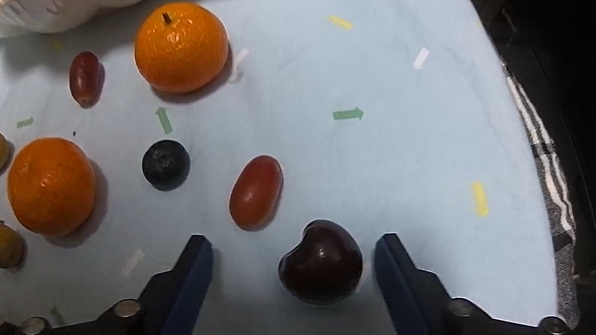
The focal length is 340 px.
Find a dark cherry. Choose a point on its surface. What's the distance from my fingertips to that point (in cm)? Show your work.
Where the fingertips would meet: pixel (295, 246), depth ≈ 12.9 cm
Dark cherry: pixel (323, 268), depth ≈ 11.0 cm
Ahead = object depth - fingertip depth = 11.0 - 12.9 = -1.9 cm
Right of the fingertips ≈ 0.9 cm
Down from the fingertips ≈ 0.3 cm
Total distance = sqrt(ahead^2 + right^2 + down^2) = sqrt((-1.9)^2 + 0.9^2 + 0.3^2) = 2.1 cm
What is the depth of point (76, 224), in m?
0.124
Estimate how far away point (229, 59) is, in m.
0.173
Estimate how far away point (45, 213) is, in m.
0.110
